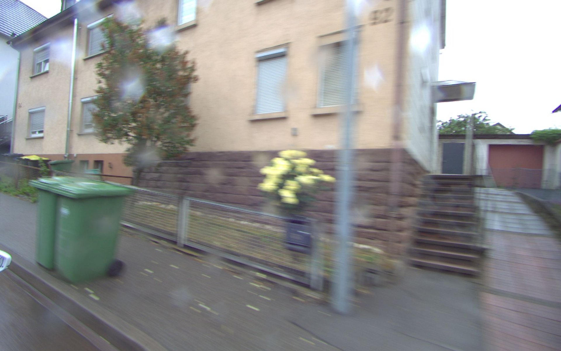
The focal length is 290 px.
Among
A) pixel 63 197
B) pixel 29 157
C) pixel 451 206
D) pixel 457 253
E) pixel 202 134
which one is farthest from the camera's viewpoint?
pixel 29 157

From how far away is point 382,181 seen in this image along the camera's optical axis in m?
5.30

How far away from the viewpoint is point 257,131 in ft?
22.4

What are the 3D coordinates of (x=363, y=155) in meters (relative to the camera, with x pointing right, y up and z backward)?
(1.56, 0.51, -5.48)

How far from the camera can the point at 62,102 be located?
39.6 feet

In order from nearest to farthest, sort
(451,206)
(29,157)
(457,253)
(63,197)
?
1. (63,197)
2. (457,253)
3. (451,206)
4. (29,157)

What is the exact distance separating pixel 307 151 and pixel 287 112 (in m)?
1.00

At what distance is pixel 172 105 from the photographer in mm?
6605

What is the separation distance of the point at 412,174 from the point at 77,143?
472 inches

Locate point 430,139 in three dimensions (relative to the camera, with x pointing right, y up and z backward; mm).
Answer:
(5062, 1446, -9798)

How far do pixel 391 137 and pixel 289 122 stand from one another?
7.20 ft

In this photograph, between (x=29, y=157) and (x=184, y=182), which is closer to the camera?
(x=184, y=182)

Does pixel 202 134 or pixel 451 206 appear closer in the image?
pixel 451 206

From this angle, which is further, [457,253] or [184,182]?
[184,182]

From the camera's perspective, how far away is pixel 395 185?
16.6 feet

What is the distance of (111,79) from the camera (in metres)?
5.65

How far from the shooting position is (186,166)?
7.99 meters

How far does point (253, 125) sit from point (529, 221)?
7291 millimetres

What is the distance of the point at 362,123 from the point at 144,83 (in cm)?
433

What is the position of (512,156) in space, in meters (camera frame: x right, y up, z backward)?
(11.92, 1.35, -14.91)

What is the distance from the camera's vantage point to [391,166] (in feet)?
17.2

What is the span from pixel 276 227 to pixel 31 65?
1553 centimetres

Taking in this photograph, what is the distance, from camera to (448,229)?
5850 mm
